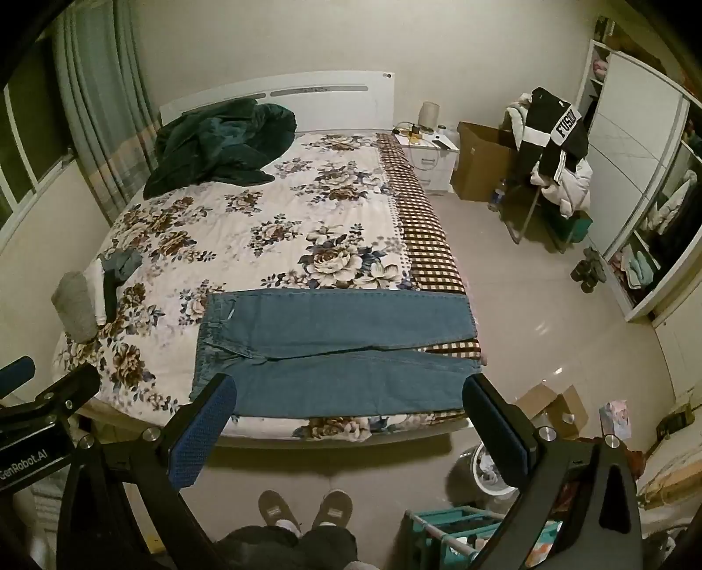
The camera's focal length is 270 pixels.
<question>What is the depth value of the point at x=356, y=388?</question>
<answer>about 28.0 in</answer>
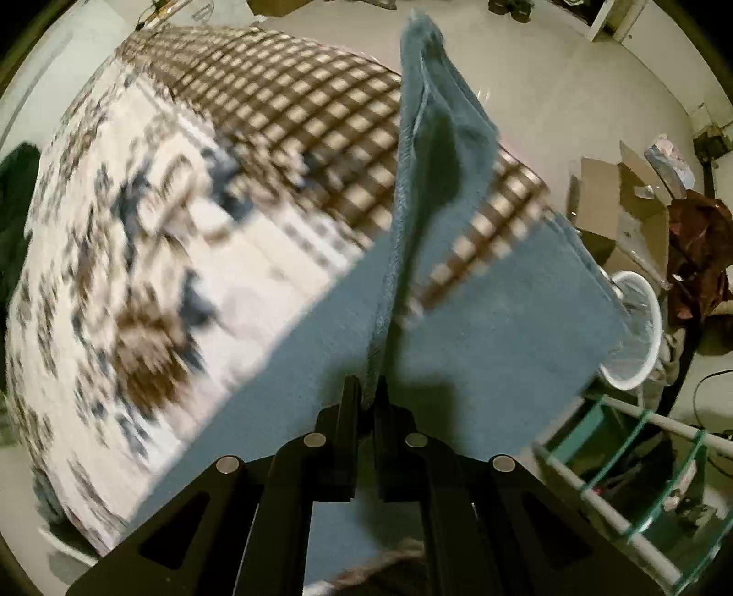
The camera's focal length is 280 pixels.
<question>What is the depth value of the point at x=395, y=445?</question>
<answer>about 2.8 in</answer>
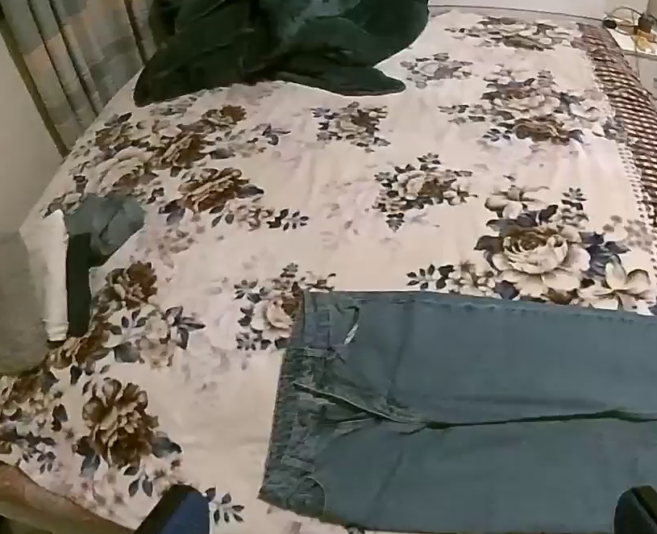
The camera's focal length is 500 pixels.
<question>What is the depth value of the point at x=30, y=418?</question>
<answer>about 31.9 in</answer>
